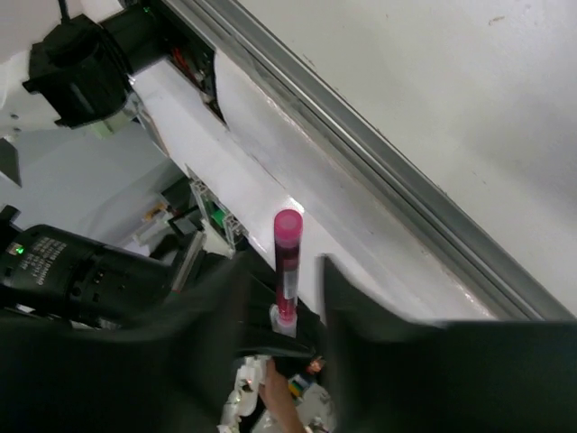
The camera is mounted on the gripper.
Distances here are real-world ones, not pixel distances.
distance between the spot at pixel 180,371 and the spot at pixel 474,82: 18.2 centimetres
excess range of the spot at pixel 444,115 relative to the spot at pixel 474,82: 2.8 centimetres
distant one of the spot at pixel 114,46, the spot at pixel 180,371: The spot at pixel 114,46
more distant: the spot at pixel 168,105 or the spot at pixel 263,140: The spot at pixel 168,105
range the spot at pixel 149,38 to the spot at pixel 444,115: 34.1 centimetres
